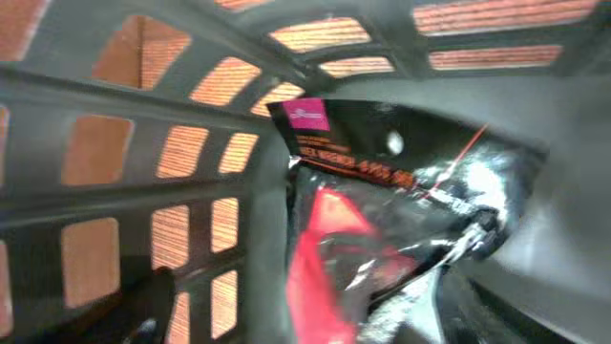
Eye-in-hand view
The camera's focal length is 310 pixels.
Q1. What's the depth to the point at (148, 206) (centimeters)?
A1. 9

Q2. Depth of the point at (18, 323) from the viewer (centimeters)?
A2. 7

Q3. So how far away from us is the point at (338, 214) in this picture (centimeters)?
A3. 12

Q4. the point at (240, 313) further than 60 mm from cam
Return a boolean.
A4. true

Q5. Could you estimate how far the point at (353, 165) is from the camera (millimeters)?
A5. 114

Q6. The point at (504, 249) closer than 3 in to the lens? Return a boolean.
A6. false

